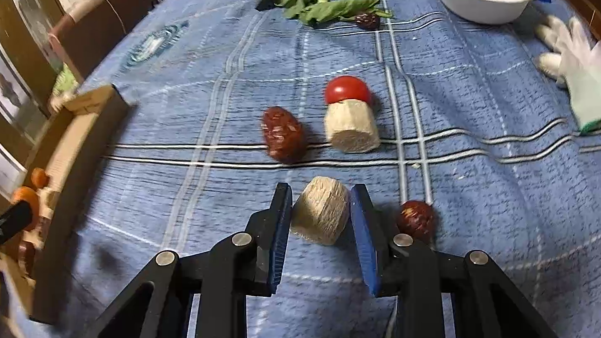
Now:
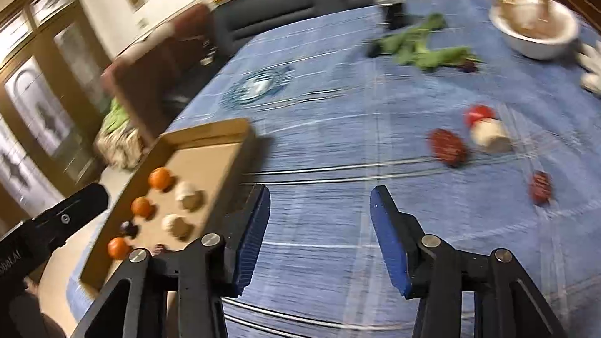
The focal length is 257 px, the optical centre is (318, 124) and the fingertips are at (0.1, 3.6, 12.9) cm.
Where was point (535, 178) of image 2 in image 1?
[407, 205]
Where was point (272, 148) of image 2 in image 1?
[133, 117]
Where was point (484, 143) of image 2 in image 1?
[330, 136]
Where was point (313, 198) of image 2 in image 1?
[141, 180]
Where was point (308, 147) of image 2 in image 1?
[157, 118]
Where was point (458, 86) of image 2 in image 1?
[342, 47]
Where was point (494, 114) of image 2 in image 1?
[368, 92]
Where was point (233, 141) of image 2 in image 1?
[98, 110]
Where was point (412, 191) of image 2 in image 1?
[224, 188]
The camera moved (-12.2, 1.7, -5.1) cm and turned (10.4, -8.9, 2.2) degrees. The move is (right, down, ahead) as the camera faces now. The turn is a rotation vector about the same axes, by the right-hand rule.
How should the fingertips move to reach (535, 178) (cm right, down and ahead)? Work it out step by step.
Match in image 1: (407, 205)
Lens distortion: too large to triangulate
Depth by eye ≈ 16.2 cm
Right of the camera ≈ 19.2 cm
Down from the camera ≈ 4.8 cm
Offset = (right, down, depth) − fingertips = (19.2, 4.8, 16.2) − (0.1, 3.6, 12.9) = (19.1, 1.2, 3.3) cm
Would closing now pinch that exact spot? no
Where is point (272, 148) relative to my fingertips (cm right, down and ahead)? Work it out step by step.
Match in image 1: (133, 117)
Lens distortion: too large to triangulate
Depth by eye ≈ 32.9 cm
Right of the camera = (x − centre x) × depth / focal length = (272 − 318) × 32.9 / 257 = -5.9 cm
Down from the camera = (y − centre y) × depth / focal length = (148 − 124) × 32.9 / 257 = 3.1 cm
Offset = (right, down, depth) − fingertips = (-5.9, 3.1, 32.9) − (0.1, 3.6, 12.9) = (-6.0, -0.5, 20.0) cm
Would closing now pinch that exact spot? no
